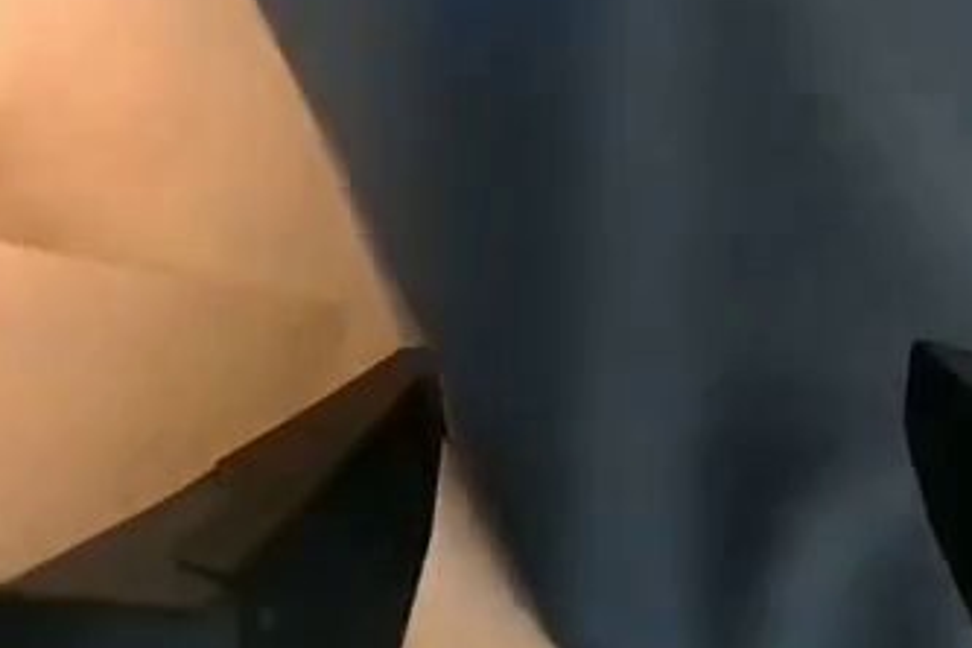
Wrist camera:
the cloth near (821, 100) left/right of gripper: Right.
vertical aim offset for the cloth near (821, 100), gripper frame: Up: 0.027m.
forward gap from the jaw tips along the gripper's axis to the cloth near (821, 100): 0.039m.
